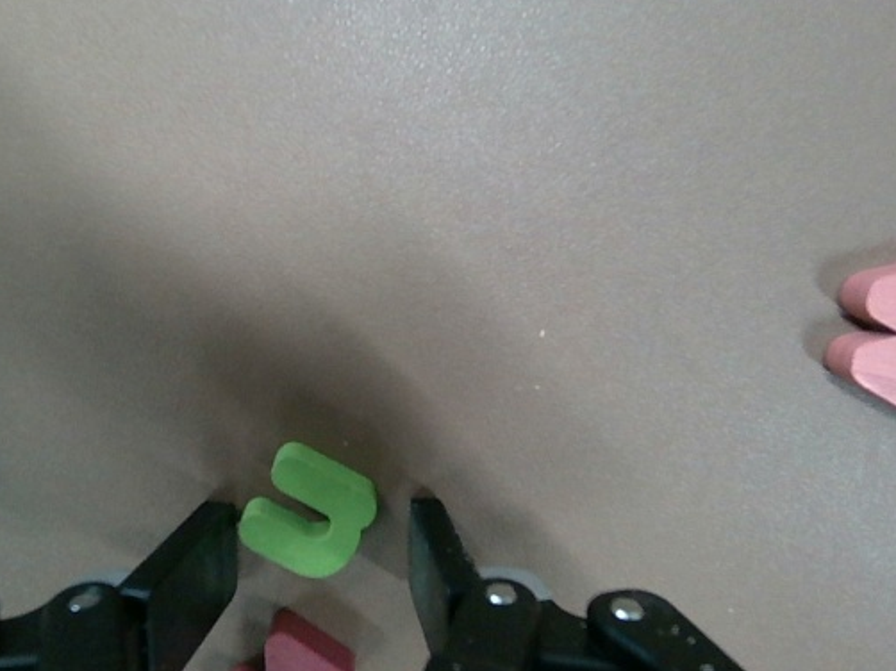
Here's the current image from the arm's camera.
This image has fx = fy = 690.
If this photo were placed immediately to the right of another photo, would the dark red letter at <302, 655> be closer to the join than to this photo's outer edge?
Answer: yes
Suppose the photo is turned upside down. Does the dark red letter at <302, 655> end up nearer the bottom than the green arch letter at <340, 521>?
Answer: no
